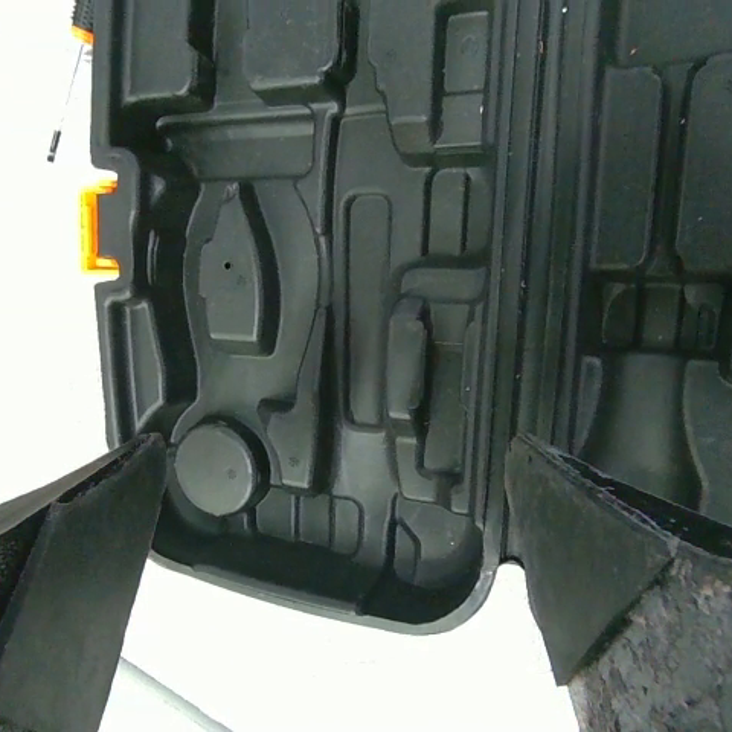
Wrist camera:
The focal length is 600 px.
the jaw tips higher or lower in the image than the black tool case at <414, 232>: lower
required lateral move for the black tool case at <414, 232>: right
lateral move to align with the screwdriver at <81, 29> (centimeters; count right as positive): -10.0
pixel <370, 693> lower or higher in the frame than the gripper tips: lower
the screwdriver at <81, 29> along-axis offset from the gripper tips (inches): 6.7
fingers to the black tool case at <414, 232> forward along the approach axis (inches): 3.1
